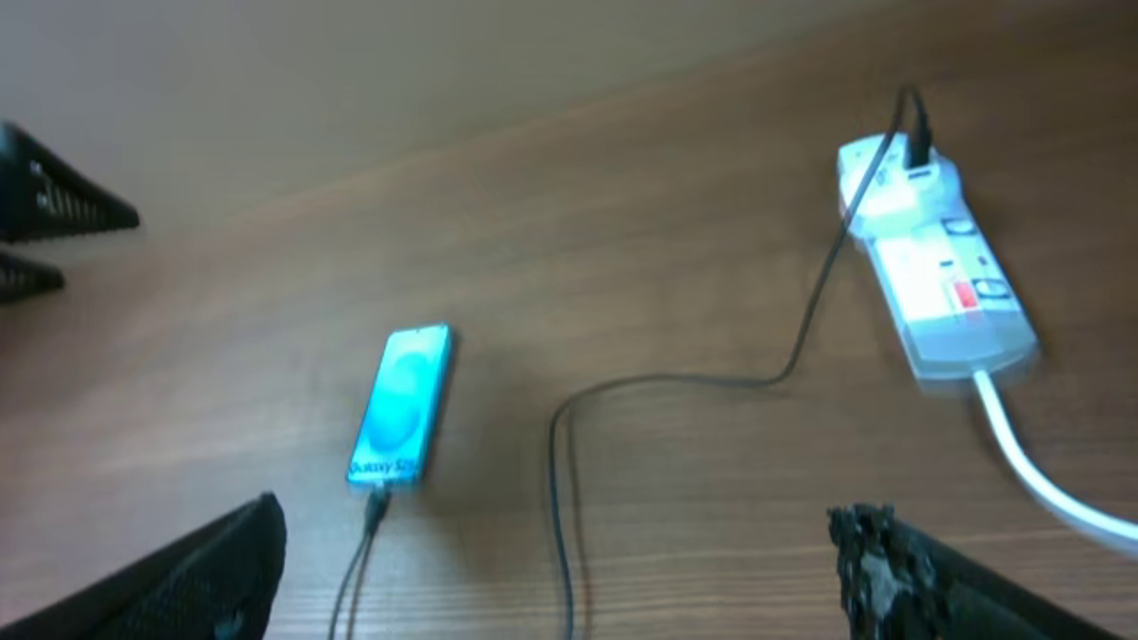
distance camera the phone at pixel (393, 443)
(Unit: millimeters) About 467 millimeters
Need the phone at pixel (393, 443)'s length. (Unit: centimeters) About 14.4 centimeters
